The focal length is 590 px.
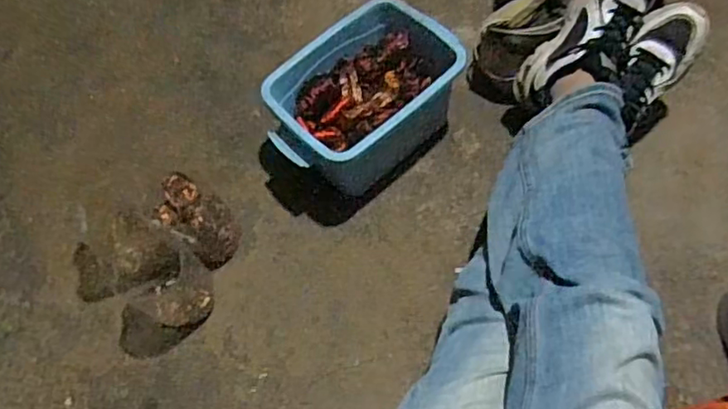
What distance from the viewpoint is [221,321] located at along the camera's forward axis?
863mm

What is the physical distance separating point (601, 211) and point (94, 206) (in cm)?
75.9

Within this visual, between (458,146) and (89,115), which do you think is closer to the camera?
(458,146)

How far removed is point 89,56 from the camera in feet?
3.647

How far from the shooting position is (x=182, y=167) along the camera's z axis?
3.159 feet

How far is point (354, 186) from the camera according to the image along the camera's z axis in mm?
915

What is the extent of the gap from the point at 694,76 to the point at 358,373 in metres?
0.730

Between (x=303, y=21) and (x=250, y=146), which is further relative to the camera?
(x=303, y=21)

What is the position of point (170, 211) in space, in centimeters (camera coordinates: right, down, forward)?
(-27.6, 1.0, 84.0)

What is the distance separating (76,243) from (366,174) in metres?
0.473

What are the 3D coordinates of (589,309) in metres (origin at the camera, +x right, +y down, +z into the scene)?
(0.208, 0.097, 0.537)

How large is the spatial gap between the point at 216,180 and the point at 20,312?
364mm

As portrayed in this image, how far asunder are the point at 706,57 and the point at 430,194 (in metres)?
0.522

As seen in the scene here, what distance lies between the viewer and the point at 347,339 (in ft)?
2.746

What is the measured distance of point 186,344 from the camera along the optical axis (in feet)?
2.792

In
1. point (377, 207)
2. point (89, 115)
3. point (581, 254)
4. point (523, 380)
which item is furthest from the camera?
point (89, 115)

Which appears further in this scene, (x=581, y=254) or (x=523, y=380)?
(x=581, y=254)

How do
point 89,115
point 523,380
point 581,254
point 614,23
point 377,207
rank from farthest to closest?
point 89,115 > point 377,207 > point 614,23 > point 581,254 > point 523,380

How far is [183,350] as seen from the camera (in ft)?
2.783

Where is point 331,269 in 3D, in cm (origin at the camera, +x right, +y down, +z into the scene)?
(-5.0, 9.8, 88.6)

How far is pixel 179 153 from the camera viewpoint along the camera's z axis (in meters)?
0.981

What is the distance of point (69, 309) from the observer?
908mm

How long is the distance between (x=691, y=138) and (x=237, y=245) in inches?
28.86
